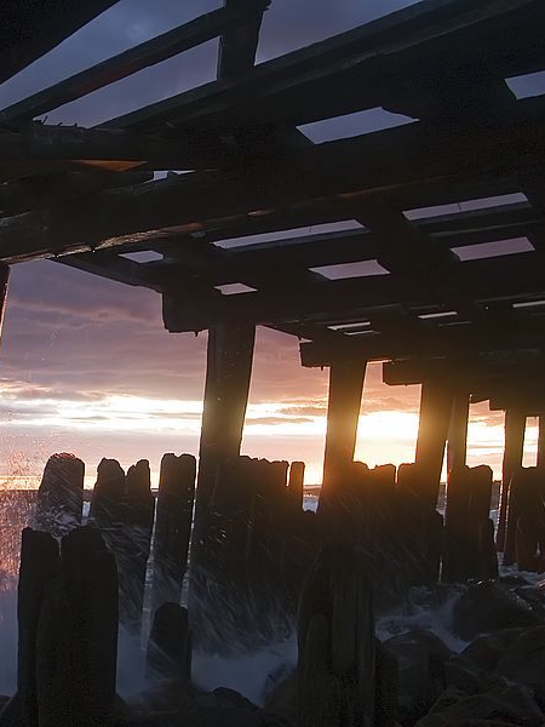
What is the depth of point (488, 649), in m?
5.354
